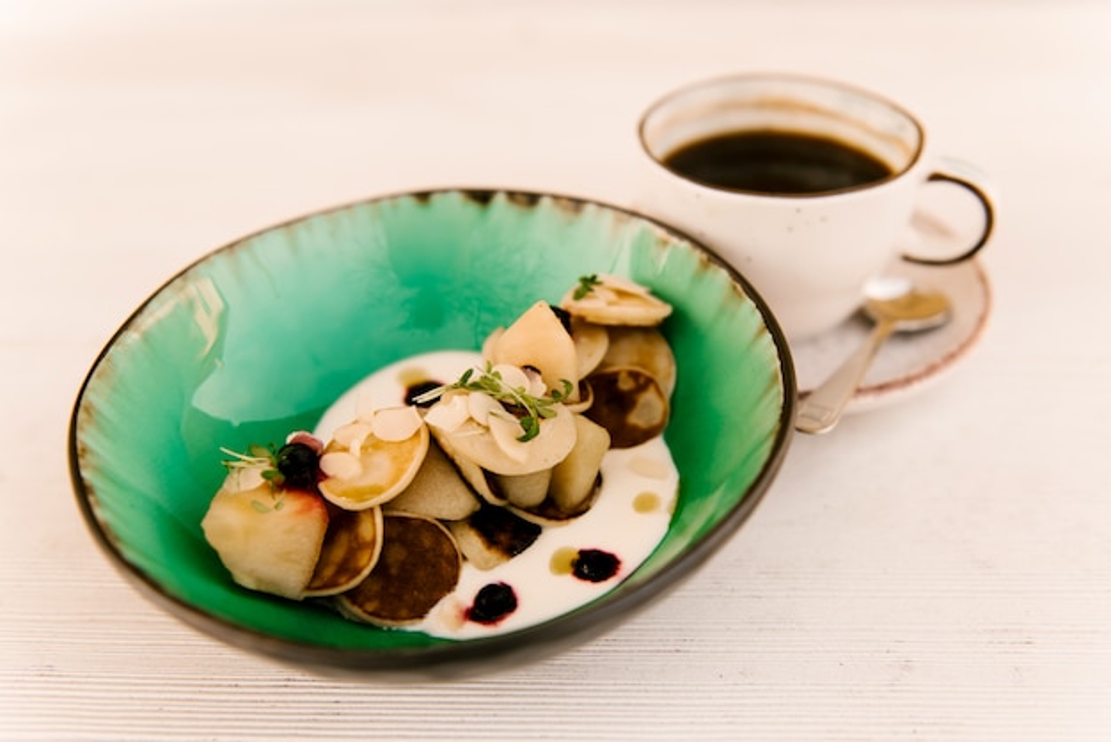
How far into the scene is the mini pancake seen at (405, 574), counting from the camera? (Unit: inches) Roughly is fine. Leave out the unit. 14
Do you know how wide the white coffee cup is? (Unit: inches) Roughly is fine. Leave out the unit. 3
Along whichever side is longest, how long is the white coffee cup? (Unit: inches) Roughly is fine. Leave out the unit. 5
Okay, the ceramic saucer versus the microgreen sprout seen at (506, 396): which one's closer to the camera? microgreen sprout
